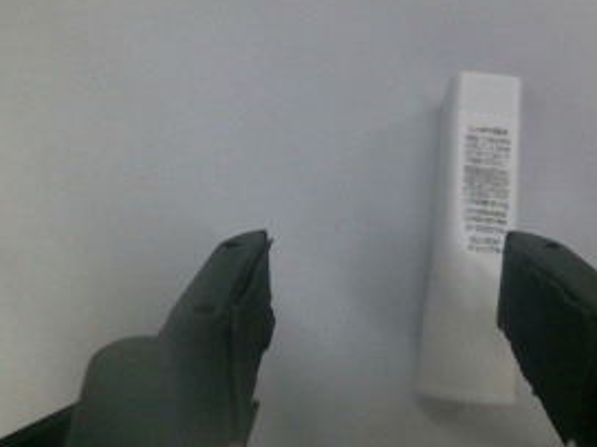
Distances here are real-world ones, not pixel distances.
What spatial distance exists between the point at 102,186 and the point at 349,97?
0.081 metres

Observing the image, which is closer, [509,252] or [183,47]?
[509,252]

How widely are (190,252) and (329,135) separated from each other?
2.17 inches

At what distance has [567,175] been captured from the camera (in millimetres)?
141

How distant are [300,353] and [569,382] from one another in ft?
0.266

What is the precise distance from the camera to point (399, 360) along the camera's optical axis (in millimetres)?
135

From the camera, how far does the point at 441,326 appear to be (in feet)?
0.388

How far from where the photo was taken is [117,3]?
16.5 cm

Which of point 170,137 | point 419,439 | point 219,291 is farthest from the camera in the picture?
point 170,137

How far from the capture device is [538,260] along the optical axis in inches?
3.14

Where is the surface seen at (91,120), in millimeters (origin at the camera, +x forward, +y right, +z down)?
(157, -64, -32)

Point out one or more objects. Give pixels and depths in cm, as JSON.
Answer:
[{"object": "small white tube", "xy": [476, 236], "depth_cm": 11.9}]

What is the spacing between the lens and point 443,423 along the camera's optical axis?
0.427 feet

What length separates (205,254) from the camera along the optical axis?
0.478 feet

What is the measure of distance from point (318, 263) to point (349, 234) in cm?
1.3

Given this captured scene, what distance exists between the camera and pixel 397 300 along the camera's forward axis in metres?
0.138

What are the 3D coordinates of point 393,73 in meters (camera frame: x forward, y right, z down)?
(0.152, 0.031, -0.048)

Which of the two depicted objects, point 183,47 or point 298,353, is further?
point 183,47
